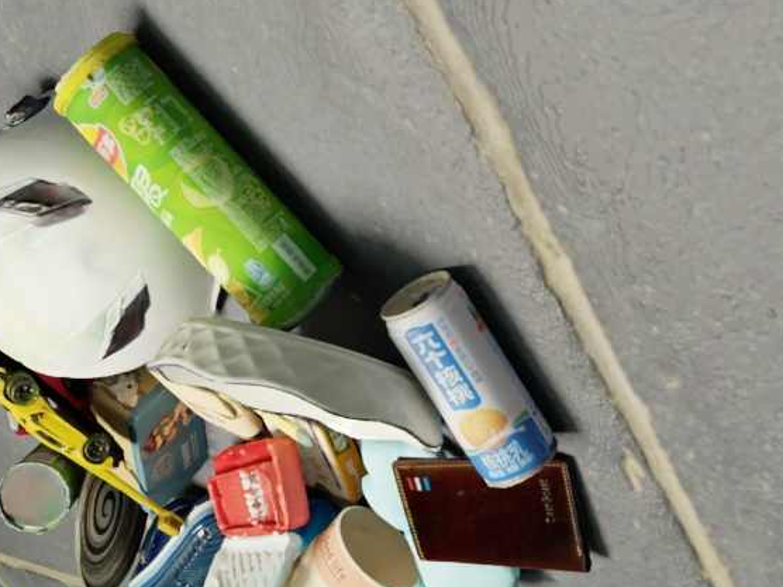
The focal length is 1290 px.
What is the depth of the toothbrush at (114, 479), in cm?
115.2
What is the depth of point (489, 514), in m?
0.873
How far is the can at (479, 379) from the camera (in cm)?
80.5
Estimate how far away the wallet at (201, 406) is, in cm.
108.4
